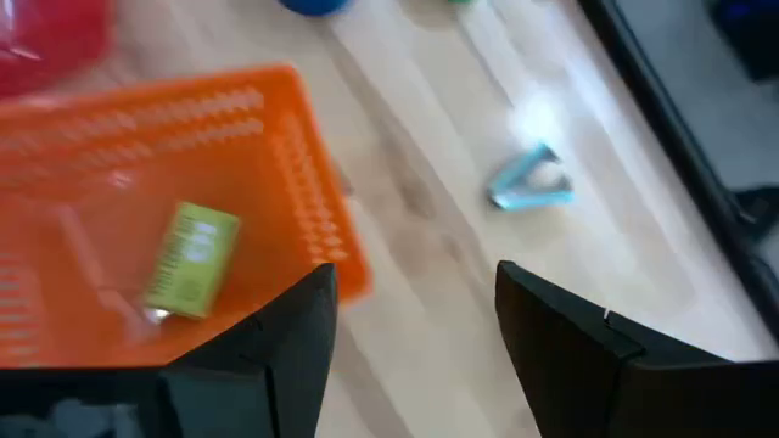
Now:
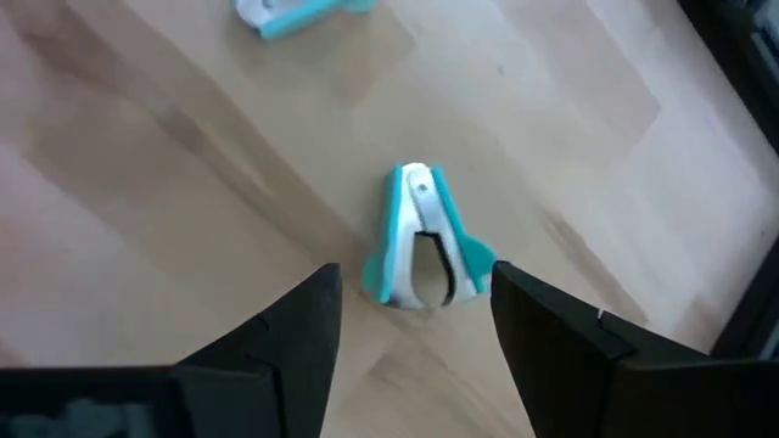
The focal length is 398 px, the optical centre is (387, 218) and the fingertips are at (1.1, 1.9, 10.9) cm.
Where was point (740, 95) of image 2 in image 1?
[745, 287]
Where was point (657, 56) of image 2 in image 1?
[695, 256]
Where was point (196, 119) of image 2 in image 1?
[459, 243]
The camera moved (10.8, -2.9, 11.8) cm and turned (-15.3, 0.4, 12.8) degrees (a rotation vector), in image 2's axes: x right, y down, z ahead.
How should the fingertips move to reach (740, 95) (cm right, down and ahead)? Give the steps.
Same point in image 1: (745, 287)
Lens distortion: small
Corrected for the turn = (745, 287) rotated by (15.3, -0.4, -12.8) degrees = (740, 99)
Disparity in y = 99 - 95 = 4 px, too small to triangulate
Depth by eye ≈ 22.9 cm
Right of the camera ≈ 20.6 cm
Down from the camera ≈ -7.2 cm
Offset = (right, down, depth) - fingertips = (20.6, -7.2, 22.9) - (1.1, 1.9, 10.9) = (19.5, -9.1, 12.0) cm
If I closed now, would that point be between the fingertips? no
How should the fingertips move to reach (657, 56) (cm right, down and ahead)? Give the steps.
Same point in image 1: (695, 256)
Lens distortion: small, but the shift is too small to rely on once the turn is undone
Depth by eye ≈ 20.8 cm
Right of the camera ≈ 14.3 cm
Down from the camera ≈ -8.6 cm
Offset = (right, down, depth) - fingertips = (14.3, -8.6, 20.8) - (1.1, 1.9, 10.9) = (13.2, -10.5, 9.9) cm
If I closed now, would that point be between the fingertips? no
